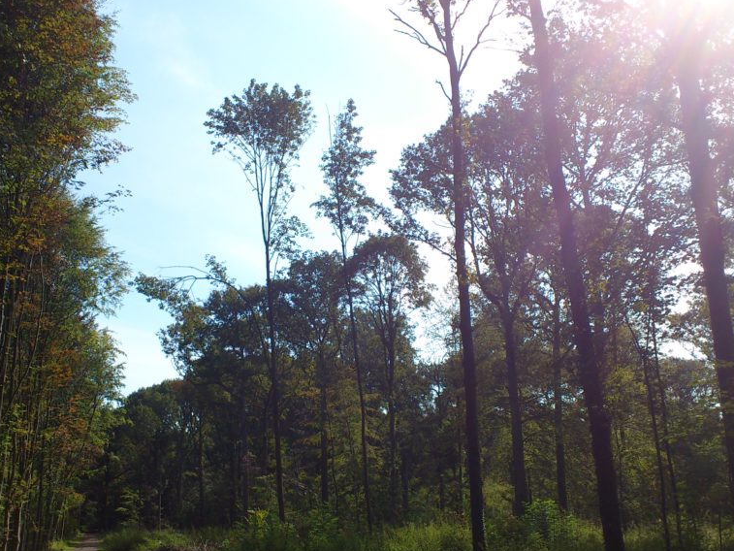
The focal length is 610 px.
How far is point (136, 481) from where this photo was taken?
7290 centimetres

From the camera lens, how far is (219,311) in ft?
127

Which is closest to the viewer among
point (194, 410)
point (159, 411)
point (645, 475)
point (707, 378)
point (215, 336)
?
point (707, 378)

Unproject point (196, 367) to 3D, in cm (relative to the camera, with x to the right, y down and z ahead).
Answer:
(-1167, 627, 4051)

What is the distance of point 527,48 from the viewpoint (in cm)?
1213

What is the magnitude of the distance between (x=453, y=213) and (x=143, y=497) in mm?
63820

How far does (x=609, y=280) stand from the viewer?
52.3ft

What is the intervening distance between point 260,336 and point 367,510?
10569 millimetres

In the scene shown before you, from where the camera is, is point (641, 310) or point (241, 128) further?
point (241, 128)

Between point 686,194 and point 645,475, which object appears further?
point 686,194

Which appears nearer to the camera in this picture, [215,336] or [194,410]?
[215,336]

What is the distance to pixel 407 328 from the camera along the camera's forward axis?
35686 mm

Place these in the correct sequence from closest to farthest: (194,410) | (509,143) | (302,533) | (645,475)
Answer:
(645,475) → (302,533) → (509,143) → (194,410)

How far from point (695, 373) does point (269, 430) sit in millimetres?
35340

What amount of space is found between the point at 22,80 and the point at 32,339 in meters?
11.6

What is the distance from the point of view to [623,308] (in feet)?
58.1

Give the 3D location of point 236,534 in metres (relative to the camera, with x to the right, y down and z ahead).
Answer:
(-4.36, 8.64, 19.55)

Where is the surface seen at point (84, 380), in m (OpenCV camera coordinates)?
(-15.93, 5.94, 33.00)

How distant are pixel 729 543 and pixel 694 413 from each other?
94.3 inches

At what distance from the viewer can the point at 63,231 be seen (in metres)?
18.8

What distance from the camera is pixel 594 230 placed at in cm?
1851

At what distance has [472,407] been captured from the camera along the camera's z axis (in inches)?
534

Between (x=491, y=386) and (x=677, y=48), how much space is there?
67.6 feet
